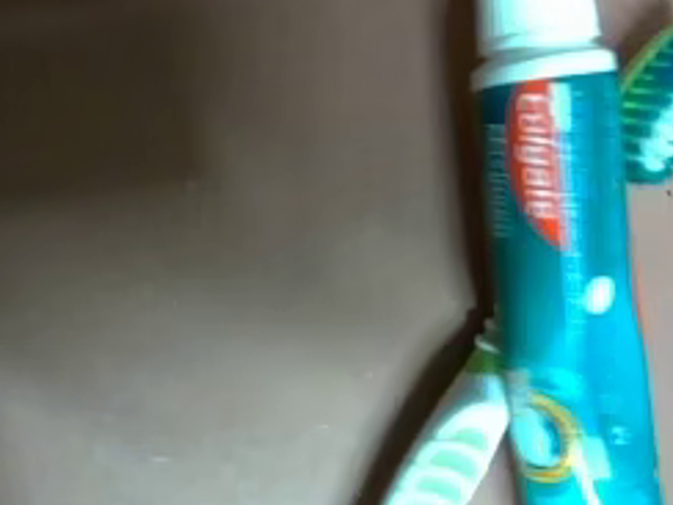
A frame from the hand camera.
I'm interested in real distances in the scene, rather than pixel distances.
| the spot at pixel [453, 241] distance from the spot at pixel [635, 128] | 3 cm |
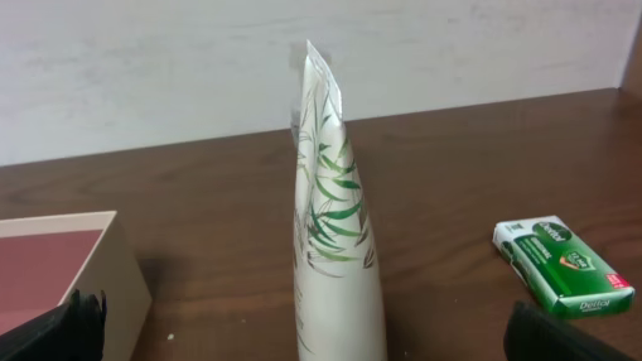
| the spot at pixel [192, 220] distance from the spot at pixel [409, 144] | 29 cm |
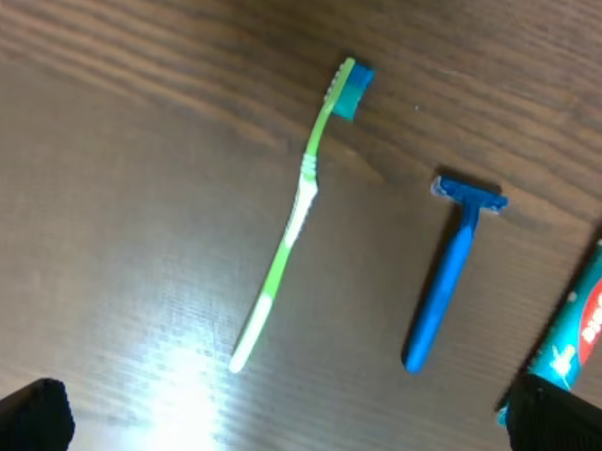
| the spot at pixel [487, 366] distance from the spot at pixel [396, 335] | 6 cm |
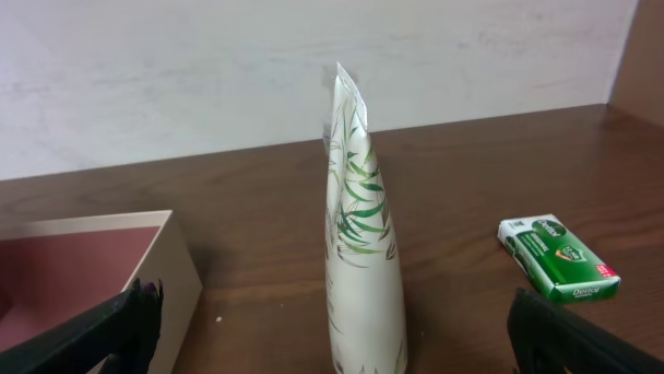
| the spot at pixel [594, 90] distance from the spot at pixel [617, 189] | 28 cm |
